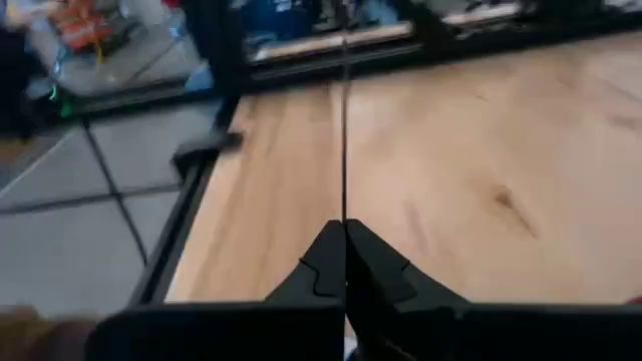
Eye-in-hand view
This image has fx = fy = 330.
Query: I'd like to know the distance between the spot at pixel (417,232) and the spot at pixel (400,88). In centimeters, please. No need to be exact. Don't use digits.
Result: sixteen centimetres
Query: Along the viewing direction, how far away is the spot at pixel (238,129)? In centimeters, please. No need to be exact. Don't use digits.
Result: twenty-seven centimetres
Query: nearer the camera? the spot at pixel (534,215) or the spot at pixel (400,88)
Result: the spot at pixel (534,215)
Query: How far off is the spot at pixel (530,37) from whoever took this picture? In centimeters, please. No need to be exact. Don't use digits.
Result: thirty-one centimetres
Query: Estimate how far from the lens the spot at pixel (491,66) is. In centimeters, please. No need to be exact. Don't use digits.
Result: twenty-eight centimetres
